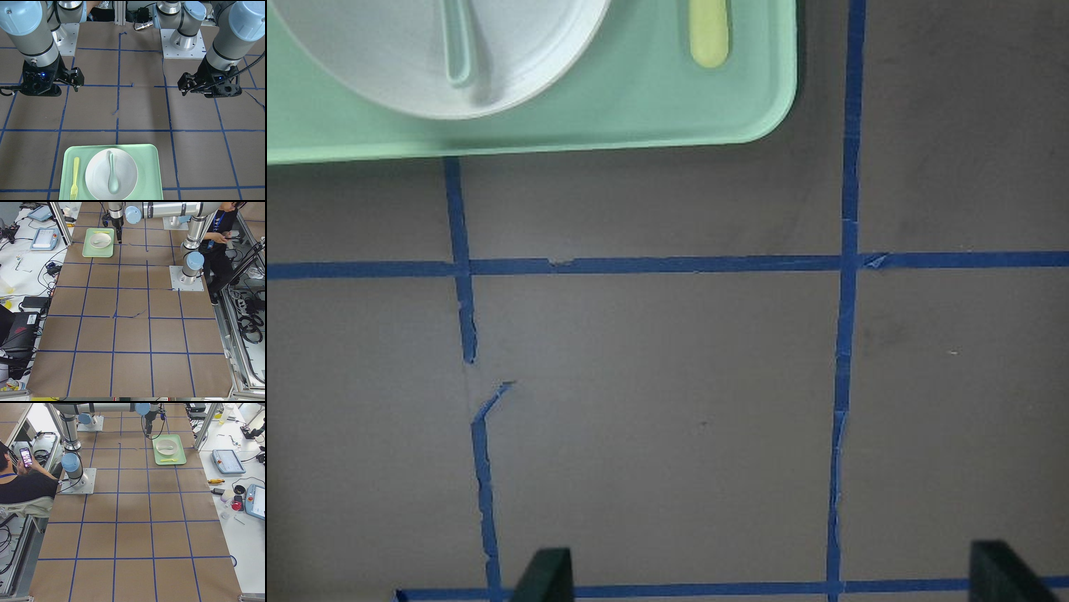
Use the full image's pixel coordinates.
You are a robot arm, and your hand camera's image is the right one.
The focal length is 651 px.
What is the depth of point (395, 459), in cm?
44.0
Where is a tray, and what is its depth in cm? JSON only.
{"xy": [618, 128], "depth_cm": 38.7}
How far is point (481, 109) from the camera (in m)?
0.372
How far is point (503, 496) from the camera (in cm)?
44.8
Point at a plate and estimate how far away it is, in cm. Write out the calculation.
Pixel: (534, 41)
Endpoints: (303, 52), (581, 52)
Size in the image = 581 − 303 = 278 px
Real size ≈ 15.2 cm
Distance = focal length × real size / size in the image = 651 × 15.2 / 278 = 35.6 cm
